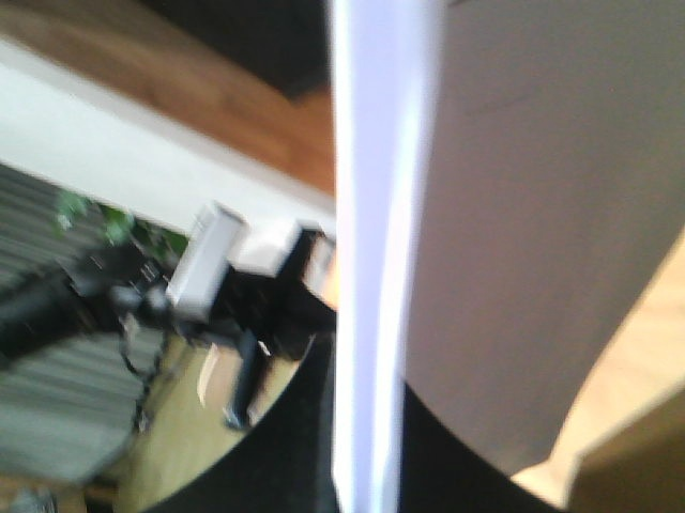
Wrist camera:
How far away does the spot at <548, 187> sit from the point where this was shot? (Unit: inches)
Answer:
Around 6 in.
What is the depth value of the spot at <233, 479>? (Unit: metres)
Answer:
Roughly 0.06 m.
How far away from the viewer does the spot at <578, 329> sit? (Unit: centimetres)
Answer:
21 cm or so.
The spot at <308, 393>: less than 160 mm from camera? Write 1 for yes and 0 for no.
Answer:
1
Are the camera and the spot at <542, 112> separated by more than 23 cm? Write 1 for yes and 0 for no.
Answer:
0
